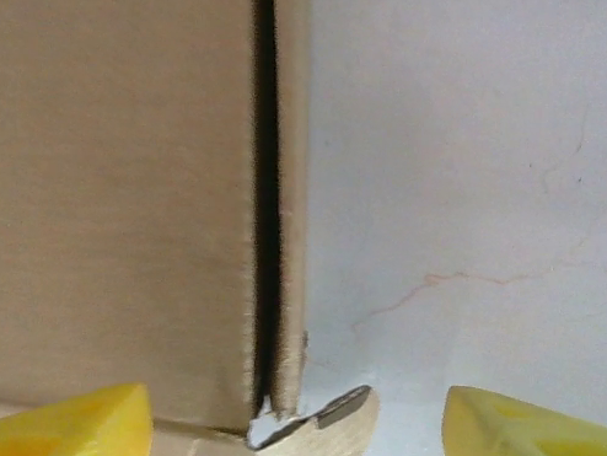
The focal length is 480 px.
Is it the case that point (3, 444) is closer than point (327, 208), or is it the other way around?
point (3, 444)

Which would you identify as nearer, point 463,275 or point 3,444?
point 3,444

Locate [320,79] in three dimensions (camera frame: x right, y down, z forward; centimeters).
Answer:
(0.5, -4.3, 14.2)

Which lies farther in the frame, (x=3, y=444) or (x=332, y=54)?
(x=332, y=54)

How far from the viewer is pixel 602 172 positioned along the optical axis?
5.38 inches

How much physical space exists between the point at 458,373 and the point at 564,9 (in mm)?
109

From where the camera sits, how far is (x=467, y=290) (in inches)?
5.87

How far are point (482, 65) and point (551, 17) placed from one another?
0.021 meters

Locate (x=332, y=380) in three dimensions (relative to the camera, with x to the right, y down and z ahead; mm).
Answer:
(10, 51, 162)

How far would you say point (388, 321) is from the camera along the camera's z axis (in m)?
0.155

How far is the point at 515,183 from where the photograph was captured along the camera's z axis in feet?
0.462

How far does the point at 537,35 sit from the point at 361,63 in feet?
0.155

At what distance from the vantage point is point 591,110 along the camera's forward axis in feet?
0.439

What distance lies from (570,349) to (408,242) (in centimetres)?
6.0

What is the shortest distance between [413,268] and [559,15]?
0.080 m

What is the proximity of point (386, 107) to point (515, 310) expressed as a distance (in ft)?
0.240

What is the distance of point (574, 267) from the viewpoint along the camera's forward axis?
5.64 inches

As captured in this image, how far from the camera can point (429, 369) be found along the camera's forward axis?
0.156 m

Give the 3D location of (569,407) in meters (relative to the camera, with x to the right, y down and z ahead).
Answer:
(0.084, 0.057, 0.152)

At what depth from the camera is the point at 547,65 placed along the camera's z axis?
13.3 centimetres

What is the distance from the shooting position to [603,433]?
73mm
